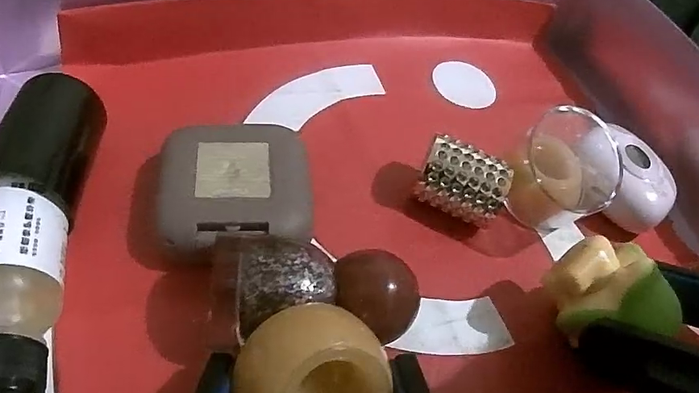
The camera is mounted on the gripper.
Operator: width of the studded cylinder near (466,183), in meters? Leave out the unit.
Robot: 0.030
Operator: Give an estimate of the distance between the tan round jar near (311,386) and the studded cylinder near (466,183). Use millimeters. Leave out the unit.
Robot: 88
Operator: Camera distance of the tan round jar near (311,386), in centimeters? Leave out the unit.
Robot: 10.8
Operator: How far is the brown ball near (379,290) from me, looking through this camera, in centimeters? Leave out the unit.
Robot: 12.5
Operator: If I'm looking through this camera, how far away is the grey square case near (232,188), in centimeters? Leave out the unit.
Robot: 14.3
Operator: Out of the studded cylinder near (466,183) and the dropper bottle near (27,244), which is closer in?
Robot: dropper bottle
